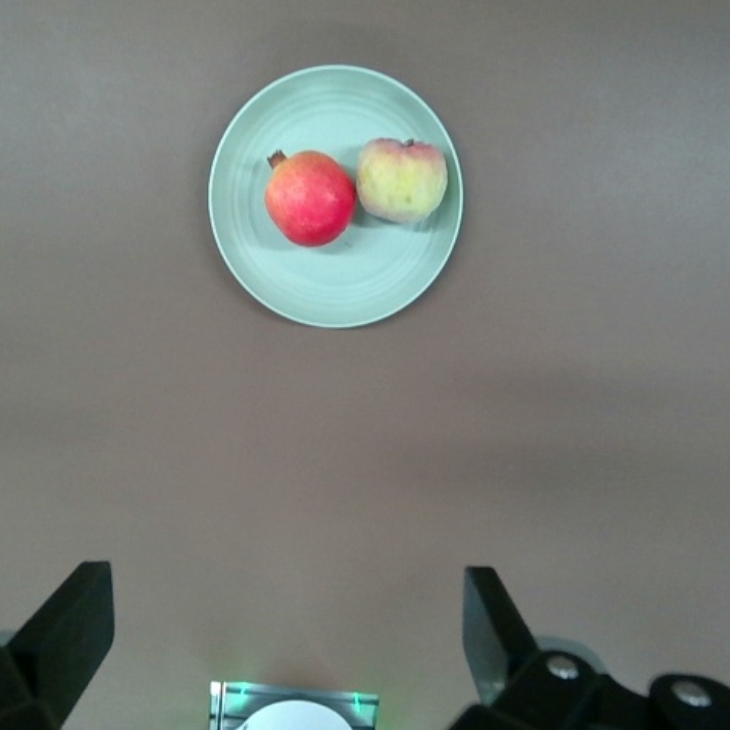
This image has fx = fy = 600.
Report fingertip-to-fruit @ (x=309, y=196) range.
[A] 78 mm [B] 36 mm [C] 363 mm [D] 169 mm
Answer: [C]
